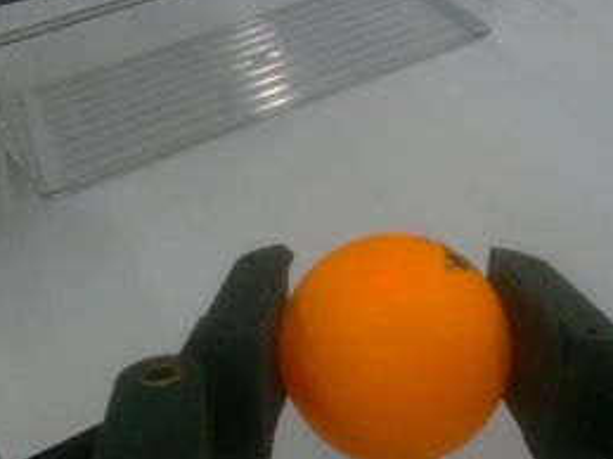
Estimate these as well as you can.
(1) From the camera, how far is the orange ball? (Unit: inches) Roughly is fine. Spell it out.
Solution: three inches
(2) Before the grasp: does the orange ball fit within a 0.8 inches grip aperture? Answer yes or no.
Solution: no
